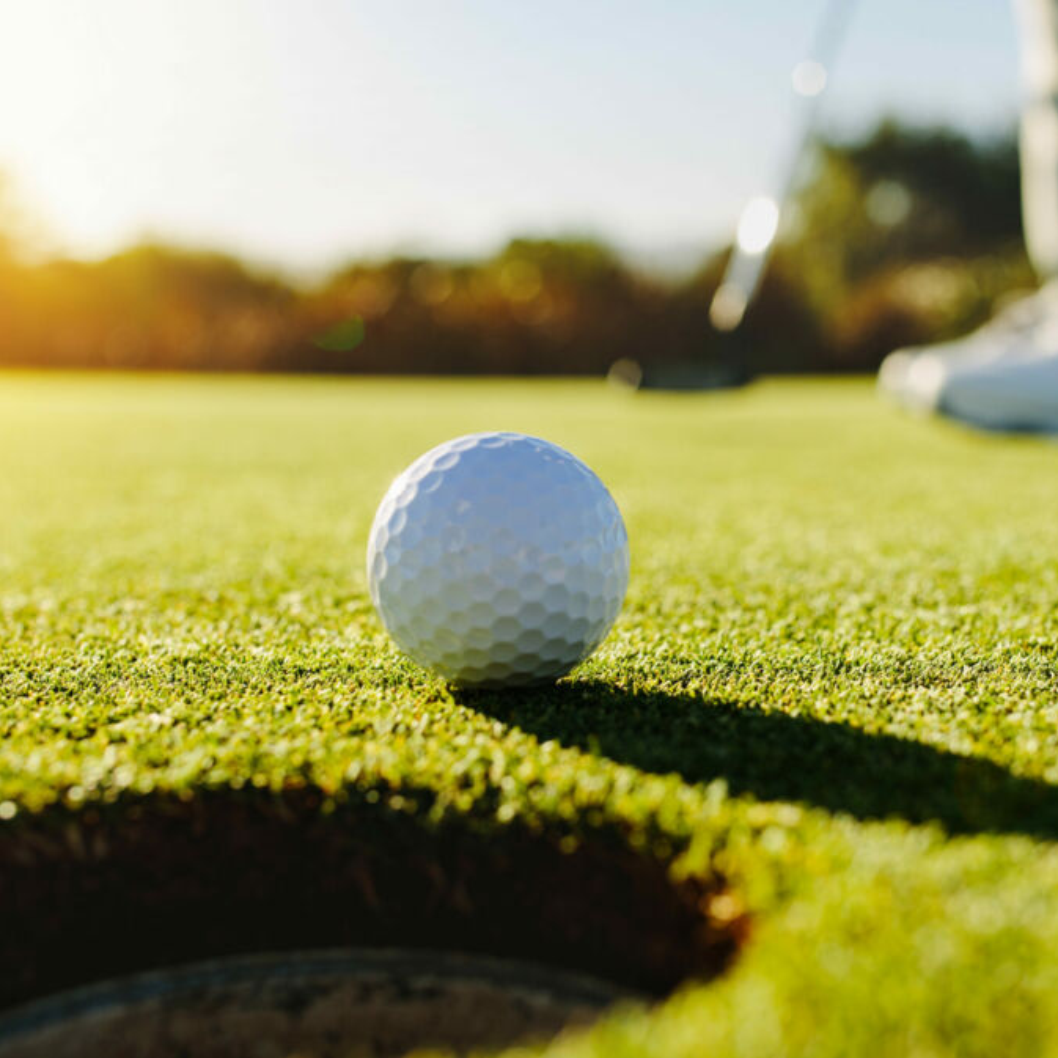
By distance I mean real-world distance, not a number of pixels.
<question>How far are the point at x=425, y=849 and the point at x=420, y=662 from each other? Roughly is fine.</question>
<answer>48 mm.</answer>
<question>Estimate the camera's range to the golf ball at x=499, y=562. Roughly is fine.</question>
<answer>277 mm.</answer>
<question>please estimate depth for the point at x=425, y=849
Roughly is fine.</question>
<answer>234 mm.</answer>
<question>How far is the point at x=437, y=601 from me, looking through this camera? Roughly is fine.</question>
<answer>272 mm.</answer>
<question>Need depth of the point at x=420, y=662 from the camera. Roughly is fine.</question>
<answer>276 mm.</answer>
